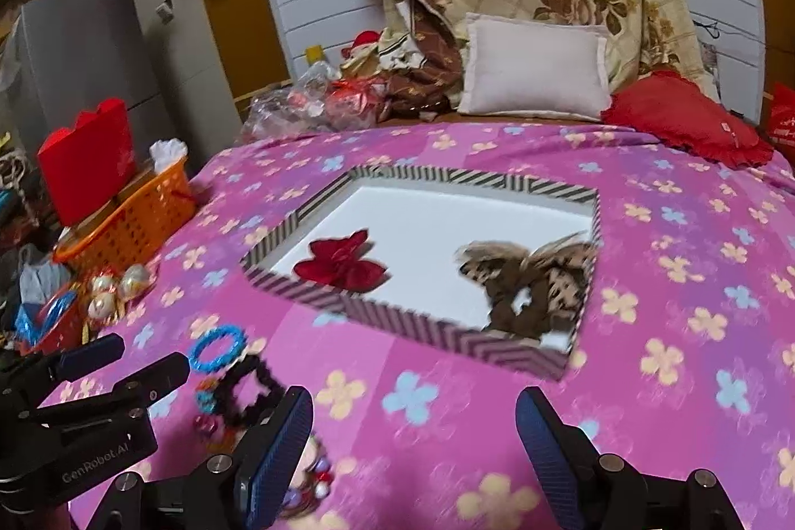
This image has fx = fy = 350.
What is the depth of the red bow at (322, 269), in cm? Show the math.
Real span ≈ 6.8 cm
Endpoints: (298, 276), (367, 259)
Span in pixels = √((367 − 298)² + (276 − 259)²) = 71 px
Depth = focal length × real span / span in pixels = 350 × 6.8 / 71 = 33.5 cm
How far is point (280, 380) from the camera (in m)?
0.269
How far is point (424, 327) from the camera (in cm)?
25.2
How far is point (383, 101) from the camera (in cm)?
87.3
